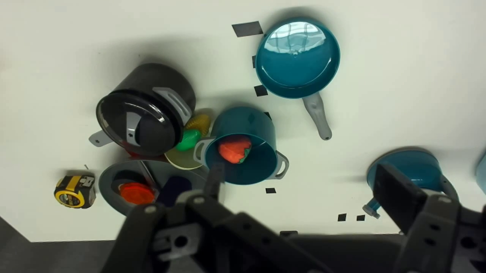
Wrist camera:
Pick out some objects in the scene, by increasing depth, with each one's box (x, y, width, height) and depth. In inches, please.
- black pot: [96, 63, 100, 93], 14.1 in
- clear pot lid: [96, 91, 86, 65], 14.6 in
- teal frying pan: [255, 18, 85, 122], 15.7 in
- green toy vegetable: [175, 129, 26, 22], 17.8 in
- yellow bowl: [165, 148, 37, 22], 18.1 in
- orange toy food: [218, 135, 33, 29], 18.2 in
- teal pot: [194, 107, 95, 78], 18.6 in
- teal pot: [363, 147, 95, 71], 19.2 in
- gray bowl: [98, 159, 110, 56], 21.8 in
- orange toy food: [120, 182, 35, 23], 22.0 in
- yellow tape measure: [54, 175, 42, 34], 22.1 in

